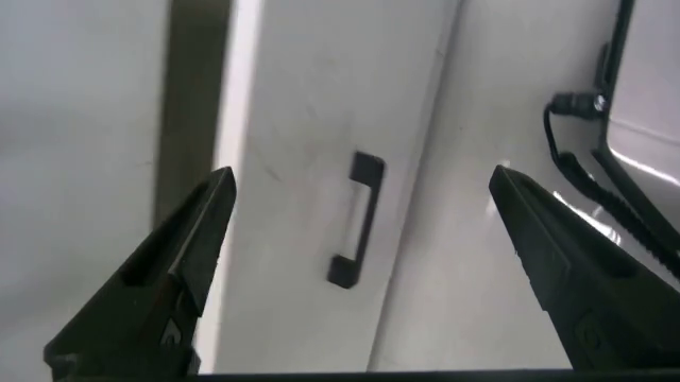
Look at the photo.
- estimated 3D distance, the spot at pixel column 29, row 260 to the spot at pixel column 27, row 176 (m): 0.036
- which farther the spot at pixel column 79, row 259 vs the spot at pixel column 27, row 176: spot at pixel column 79, row 259
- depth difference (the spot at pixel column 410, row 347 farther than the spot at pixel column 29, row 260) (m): 0.559
